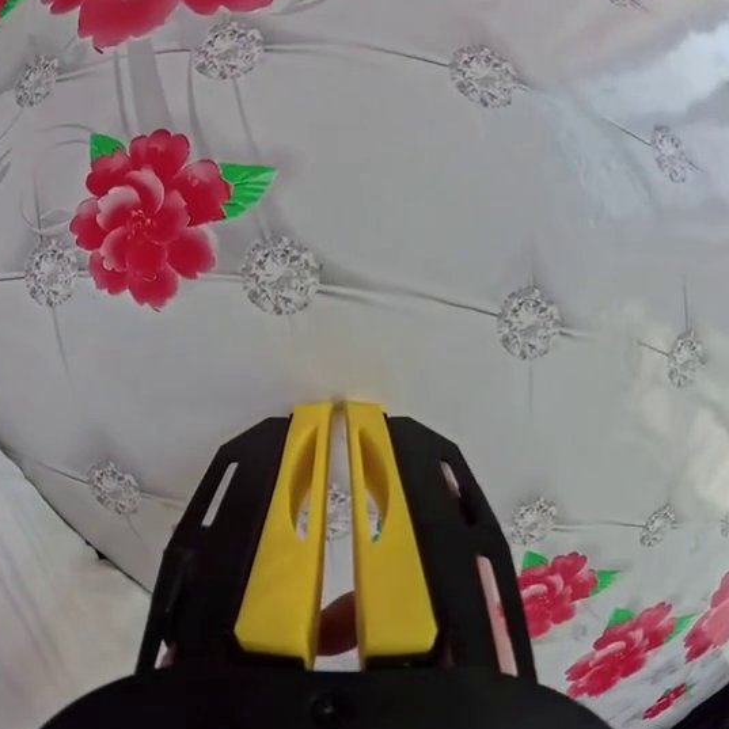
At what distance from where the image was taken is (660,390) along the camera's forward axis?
8.12 inches

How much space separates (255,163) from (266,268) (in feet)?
0.171

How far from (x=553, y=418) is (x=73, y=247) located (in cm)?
28.0

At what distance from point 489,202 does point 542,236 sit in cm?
3.3

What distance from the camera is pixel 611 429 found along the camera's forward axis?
20.9cm

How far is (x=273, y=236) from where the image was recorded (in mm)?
175

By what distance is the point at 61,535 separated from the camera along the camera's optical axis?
0.593 ft

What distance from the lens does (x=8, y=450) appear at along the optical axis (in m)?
0.178

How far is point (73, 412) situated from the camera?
0.582ft

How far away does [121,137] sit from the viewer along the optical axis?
0.516 ft

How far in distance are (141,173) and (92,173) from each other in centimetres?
3.1

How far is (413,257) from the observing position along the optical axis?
0.596 feet

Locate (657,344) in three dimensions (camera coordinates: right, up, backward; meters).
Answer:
(0.181, 0.018, -0.200)

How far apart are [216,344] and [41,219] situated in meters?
0.130

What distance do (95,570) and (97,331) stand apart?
15.8cm

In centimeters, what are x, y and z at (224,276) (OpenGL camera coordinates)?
(-6.7, 4.4, -17.6)

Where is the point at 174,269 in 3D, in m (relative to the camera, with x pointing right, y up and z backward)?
(-0.092, 0.049, -0.173)

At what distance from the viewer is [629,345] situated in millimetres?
199
